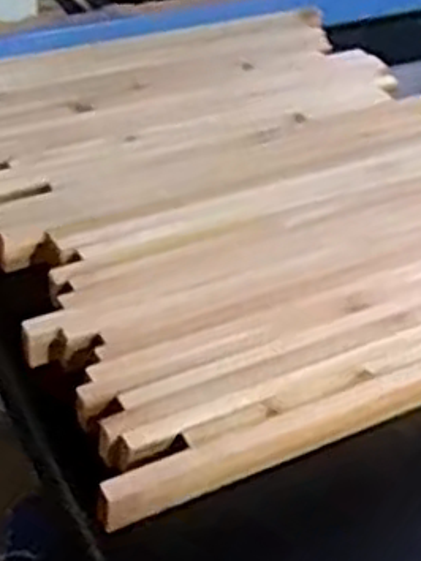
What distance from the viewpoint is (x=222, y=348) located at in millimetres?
776

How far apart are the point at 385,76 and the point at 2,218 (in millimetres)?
494

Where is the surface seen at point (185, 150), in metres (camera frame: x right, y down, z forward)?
(-0.025, -0.132, 0.985)

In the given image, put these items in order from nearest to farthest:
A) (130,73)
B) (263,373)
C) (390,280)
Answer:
(263,373) < (390,280) < (130,73)

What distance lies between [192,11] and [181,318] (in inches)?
20.80

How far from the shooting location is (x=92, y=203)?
35.76 inches

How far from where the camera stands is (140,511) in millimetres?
686

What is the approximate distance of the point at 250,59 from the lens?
1120 millimetres

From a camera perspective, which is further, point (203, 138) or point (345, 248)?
point (203, 138)

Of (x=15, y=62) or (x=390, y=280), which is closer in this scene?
(x=390, y=280)

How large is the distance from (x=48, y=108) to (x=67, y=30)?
146 millimetres

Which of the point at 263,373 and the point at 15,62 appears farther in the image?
the point at 15,62

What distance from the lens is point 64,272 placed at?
0.826 meters

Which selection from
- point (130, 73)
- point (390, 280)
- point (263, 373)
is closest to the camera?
point (263, 373)

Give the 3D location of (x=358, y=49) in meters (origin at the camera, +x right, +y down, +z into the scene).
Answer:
(0.178, -0.279, 1.158)

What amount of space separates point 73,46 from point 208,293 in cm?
41.9

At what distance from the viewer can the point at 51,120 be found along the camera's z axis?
1.003 metres

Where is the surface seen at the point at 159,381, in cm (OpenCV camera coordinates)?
(-3.9, 7.7, 74.1)

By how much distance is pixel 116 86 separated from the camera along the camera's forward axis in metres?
1.053

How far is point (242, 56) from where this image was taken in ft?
3.665

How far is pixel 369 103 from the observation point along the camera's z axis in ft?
3.531

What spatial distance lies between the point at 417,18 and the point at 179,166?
51.6 centimetres

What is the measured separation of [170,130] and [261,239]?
0.625 ft
